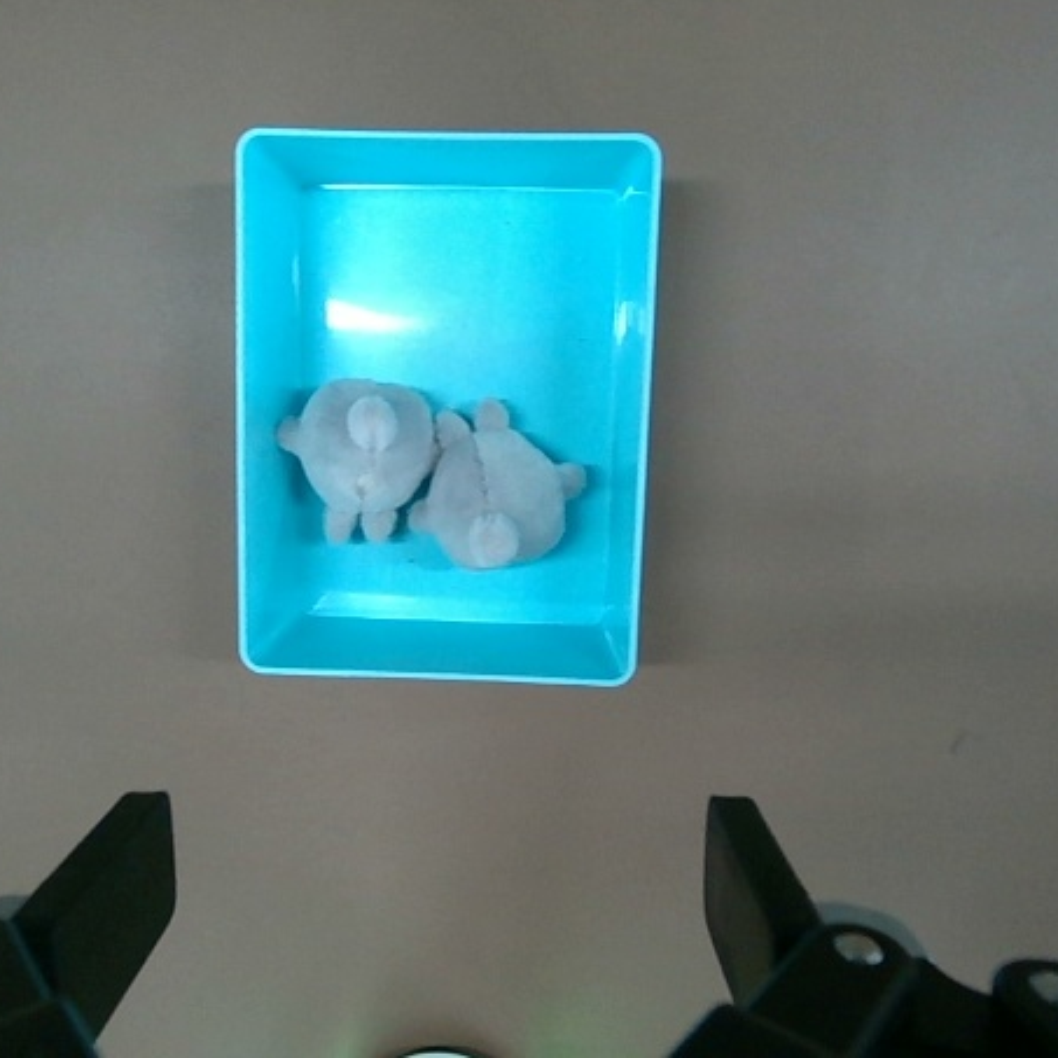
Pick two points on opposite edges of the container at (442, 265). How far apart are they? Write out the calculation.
Real span ~ 32.3 cm
Edges: (439, 675), (450, 133)
Span in the image = sqrt((450 - 439)**2 + (675 - 133)**2) = 542 px
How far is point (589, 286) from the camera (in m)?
0.614
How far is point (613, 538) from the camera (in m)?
0.614
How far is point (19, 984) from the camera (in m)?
0.098
